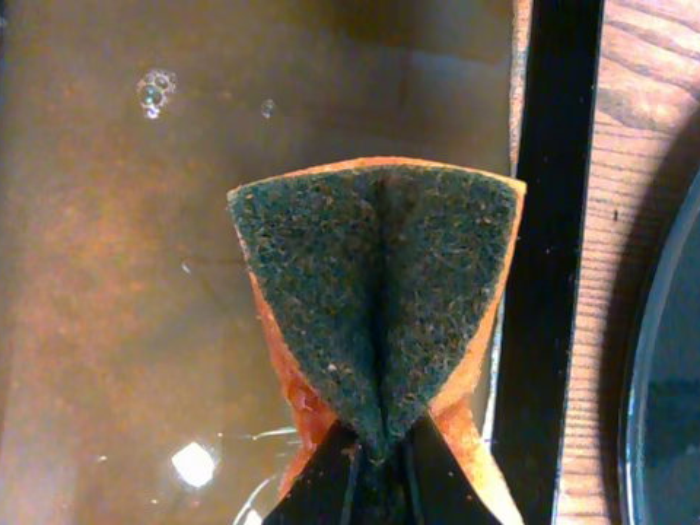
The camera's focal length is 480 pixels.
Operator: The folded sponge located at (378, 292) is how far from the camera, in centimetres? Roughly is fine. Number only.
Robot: 9
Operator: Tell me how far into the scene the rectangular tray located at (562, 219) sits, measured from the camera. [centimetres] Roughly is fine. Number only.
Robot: 14
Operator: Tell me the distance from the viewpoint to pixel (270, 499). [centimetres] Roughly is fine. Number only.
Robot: 16
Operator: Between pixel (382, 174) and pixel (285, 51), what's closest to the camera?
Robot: pixel (382, 174)
